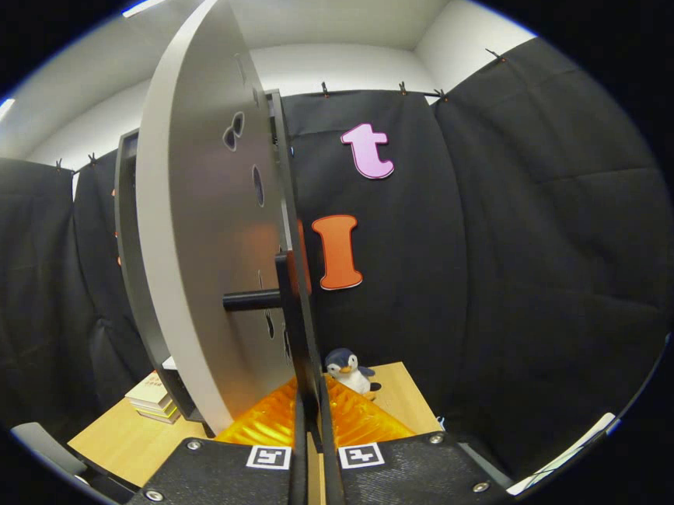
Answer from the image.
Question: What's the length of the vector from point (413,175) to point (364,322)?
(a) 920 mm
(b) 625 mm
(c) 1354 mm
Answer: b

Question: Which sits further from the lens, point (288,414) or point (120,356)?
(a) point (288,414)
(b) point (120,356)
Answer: b

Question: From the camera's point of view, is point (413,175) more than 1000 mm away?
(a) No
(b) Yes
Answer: a

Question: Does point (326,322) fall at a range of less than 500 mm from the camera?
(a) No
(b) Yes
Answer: a

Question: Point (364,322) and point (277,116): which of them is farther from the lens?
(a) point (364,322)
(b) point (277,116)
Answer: a

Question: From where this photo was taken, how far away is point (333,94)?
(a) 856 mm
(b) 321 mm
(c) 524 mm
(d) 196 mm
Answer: a

